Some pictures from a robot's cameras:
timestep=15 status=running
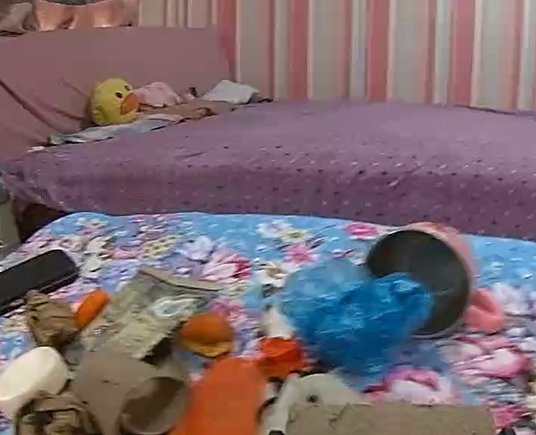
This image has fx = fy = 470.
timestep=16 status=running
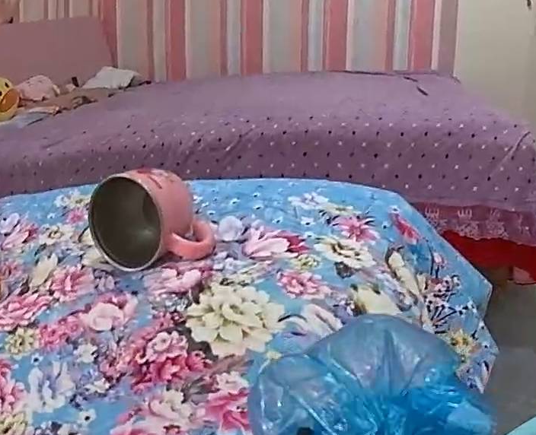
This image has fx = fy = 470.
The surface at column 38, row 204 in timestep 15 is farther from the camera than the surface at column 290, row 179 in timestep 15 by 0.4 m.
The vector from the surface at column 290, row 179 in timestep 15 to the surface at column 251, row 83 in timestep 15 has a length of 2.3 m.
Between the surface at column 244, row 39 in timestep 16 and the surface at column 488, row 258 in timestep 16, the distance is 2.4 m.
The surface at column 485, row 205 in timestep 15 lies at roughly 0.9 m from the camera.
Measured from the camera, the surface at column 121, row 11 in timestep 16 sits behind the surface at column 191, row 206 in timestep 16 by 2.6 m.
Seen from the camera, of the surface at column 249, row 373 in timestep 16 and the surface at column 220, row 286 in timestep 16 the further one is the surface at column 220, row 286 in timestep 16.
